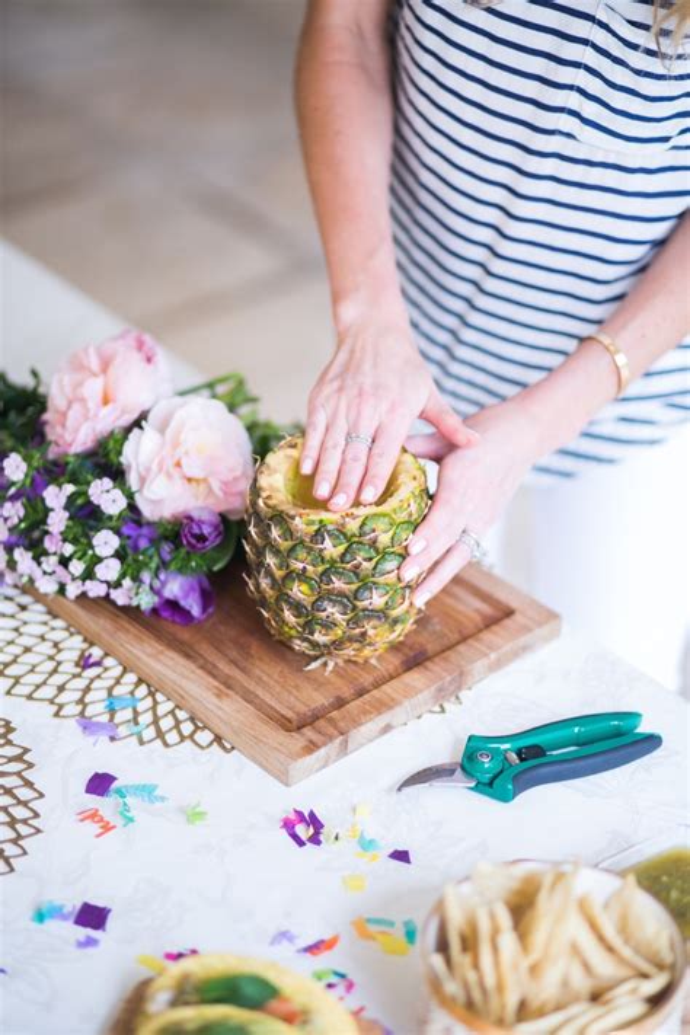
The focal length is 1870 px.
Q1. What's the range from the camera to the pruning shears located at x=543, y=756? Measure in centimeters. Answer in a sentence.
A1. In this image, the depth of the pruning shears located at x=543, y=756 is roughly 130.7 centimeters.

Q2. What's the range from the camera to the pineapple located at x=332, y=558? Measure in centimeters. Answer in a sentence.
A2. In this image, the depth of the pineapple located at x=332, y=558 is roughly 129.4 centimeters.

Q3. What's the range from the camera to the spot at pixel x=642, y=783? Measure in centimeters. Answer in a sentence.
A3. In this image, the depth of the spot at pixel x=642, y=783 is roughly 130.3 centimeters.

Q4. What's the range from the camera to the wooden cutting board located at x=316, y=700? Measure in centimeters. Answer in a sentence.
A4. In this image, the depth of the wooden cutting board located at x=316, y=700 is roughly 133.9 centimeters.

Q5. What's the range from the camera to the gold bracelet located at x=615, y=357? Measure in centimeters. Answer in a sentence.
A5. In this image, the depth of the gold bracelet located at x=615, y=357 is roughly 146.4 centimeters.

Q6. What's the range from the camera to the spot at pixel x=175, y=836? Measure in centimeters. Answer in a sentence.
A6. In this image, the depth of the spot at pixel x=175, y=836 is roughly 124.6 centimeters.

